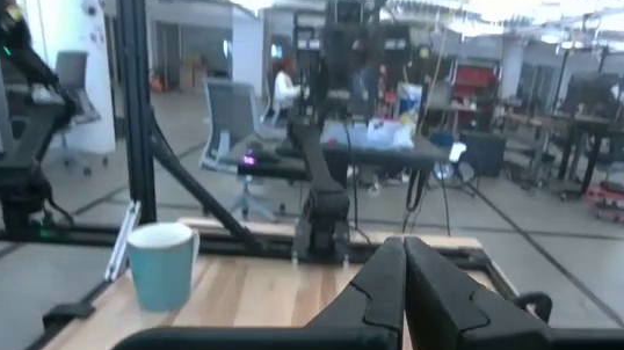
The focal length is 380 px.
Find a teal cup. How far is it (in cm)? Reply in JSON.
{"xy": [162, 242], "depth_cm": 57.4}
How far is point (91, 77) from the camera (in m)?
3.60
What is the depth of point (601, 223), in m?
3.73
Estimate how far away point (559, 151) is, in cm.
445.0
